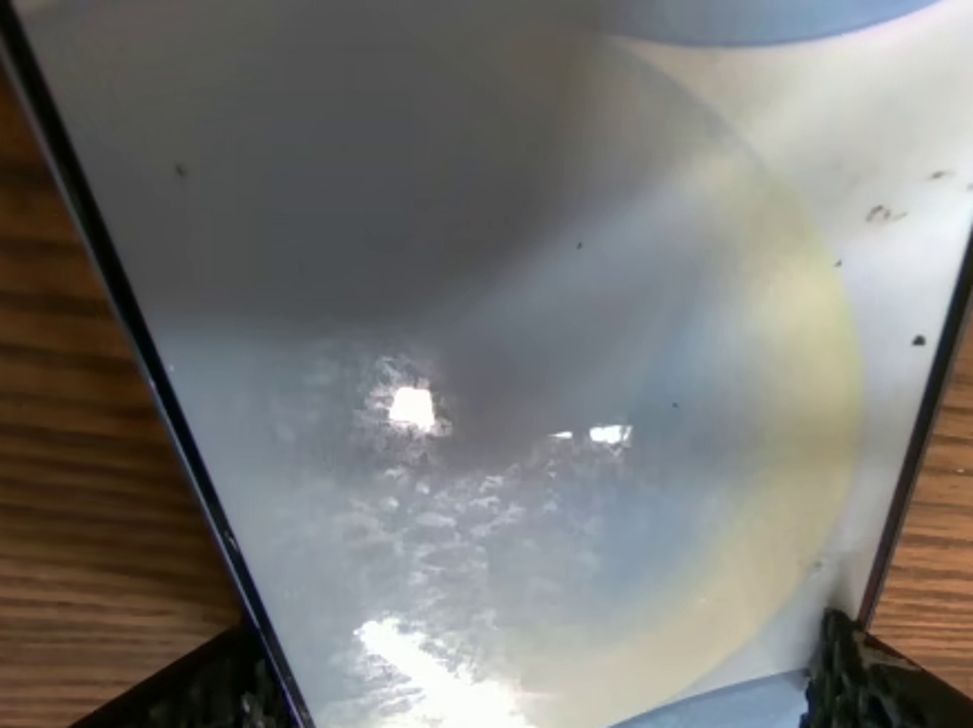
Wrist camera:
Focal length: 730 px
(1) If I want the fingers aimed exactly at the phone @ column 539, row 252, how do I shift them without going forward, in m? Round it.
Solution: left: 0.00; up: 0.06
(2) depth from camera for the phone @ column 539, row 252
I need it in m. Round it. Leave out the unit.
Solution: 0.06
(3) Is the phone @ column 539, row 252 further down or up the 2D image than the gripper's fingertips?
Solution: up
